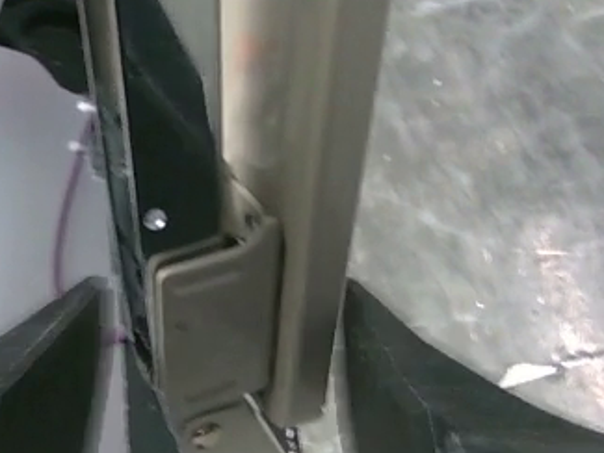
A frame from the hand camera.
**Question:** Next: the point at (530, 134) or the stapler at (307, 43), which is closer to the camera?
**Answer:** I'd say the stapler at (307, 43).

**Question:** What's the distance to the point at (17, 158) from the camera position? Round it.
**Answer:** The camera is 61 cm from the point at (17, 158).

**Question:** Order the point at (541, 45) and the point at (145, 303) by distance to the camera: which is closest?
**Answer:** the point at (145, 303)

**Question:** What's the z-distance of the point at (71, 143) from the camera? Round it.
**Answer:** About 56 cm from the camera.

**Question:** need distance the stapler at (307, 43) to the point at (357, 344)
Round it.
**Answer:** My estimate is 5 cm.

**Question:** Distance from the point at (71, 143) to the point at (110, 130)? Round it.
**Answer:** Straight line: 49 cm.

